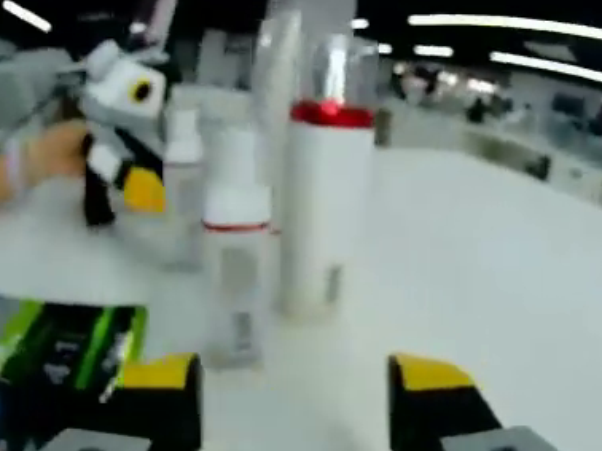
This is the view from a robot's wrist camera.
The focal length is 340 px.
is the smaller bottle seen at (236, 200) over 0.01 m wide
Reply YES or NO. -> YES
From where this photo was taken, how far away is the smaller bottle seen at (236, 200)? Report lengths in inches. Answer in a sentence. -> In camera coordinates, the smaller bottle seen at (236, 200) has a depth of 5.0 in.
